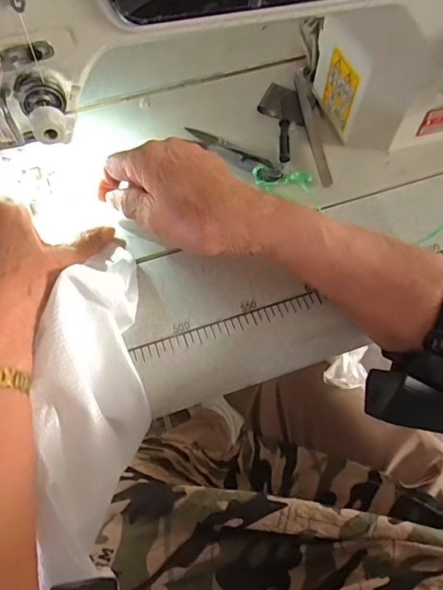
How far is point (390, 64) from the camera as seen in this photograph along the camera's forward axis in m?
0.312

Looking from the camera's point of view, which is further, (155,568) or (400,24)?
(155,568)

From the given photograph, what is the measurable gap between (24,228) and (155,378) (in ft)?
0.414

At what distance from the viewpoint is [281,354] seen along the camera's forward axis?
311 mm

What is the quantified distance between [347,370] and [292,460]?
0.116m

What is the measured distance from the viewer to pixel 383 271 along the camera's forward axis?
10.64 inches

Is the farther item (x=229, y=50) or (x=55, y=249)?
(x=229, y=50)

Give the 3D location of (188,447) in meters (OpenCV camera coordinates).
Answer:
(-0.046, 0.213, 0.617)

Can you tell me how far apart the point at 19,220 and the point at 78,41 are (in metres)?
0.111

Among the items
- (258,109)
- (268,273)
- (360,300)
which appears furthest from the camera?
(258,109)

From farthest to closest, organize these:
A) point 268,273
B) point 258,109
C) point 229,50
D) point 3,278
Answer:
point 229,50 > point 258,109 > point 268,273 > point 3,278

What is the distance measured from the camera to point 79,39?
0.751ft

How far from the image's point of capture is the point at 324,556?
38.3 centimetres

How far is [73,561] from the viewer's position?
0.245 meters

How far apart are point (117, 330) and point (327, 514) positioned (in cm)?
24.7

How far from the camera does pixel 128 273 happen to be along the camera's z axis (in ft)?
1.028

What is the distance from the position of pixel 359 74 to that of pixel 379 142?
0.207 feet

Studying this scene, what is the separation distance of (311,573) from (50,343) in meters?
0.304

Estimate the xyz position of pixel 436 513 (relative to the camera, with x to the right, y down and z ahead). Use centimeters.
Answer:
(18.7, 19.0, 38.4)

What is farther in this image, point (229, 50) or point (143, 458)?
point (143, 458)

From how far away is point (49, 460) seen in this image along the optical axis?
247 mm

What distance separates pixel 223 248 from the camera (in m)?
0.278

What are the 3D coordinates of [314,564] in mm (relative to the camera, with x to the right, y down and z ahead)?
(81, 233, 383)
